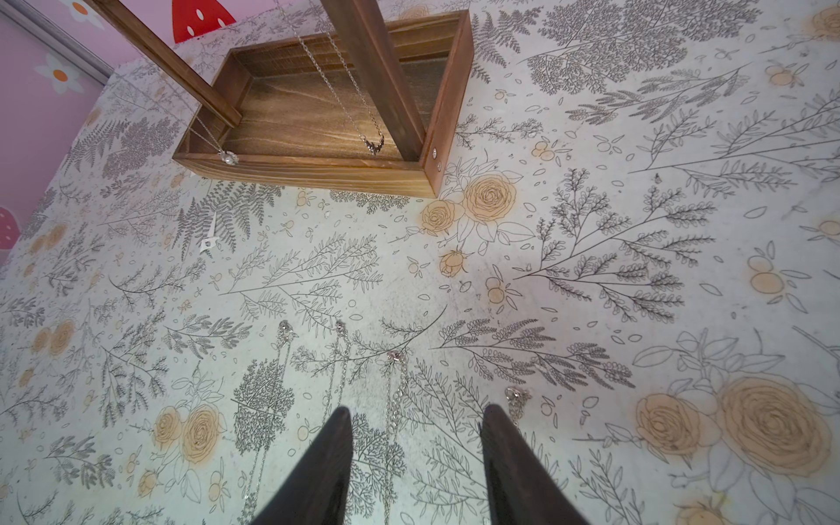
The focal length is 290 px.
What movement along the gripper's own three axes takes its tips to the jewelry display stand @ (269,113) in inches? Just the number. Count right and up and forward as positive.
[-6.6, 3.1, 11.9]
